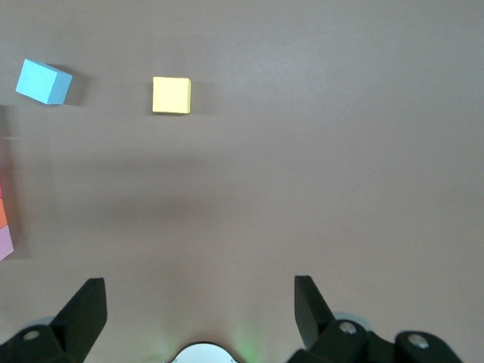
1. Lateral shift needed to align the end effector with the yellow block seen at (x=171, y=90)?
73 millimetres left.
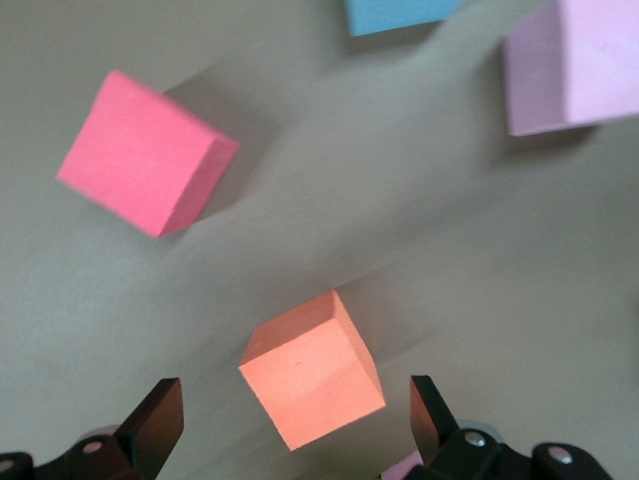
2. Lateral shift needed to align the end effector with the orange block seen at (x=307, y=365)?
3 millimetres right.
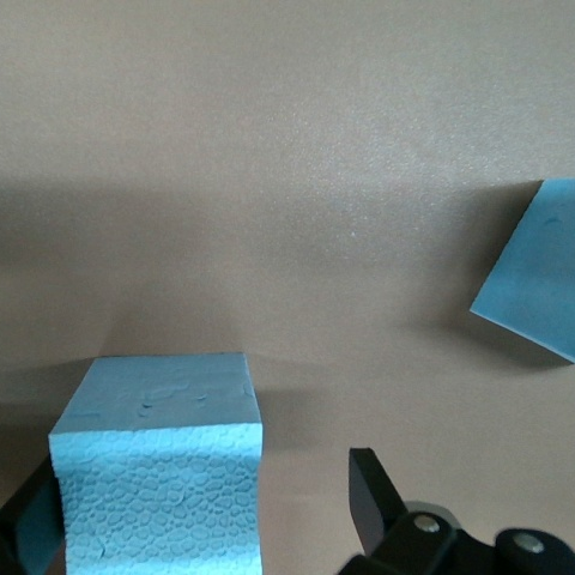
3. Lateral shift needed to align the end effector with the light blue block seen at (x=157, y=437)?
13 millimetres left.
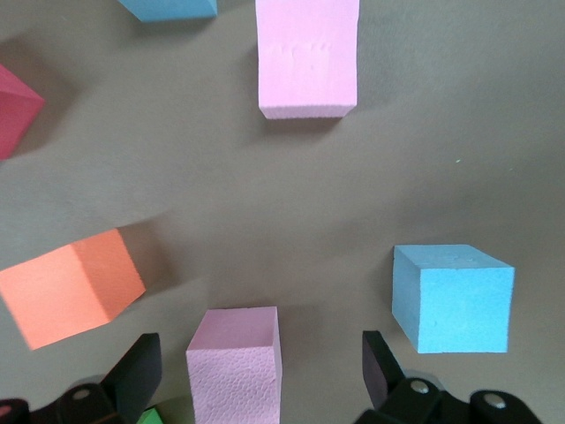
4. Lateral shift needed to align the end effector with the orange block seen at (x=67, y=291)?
134 millimetres left.
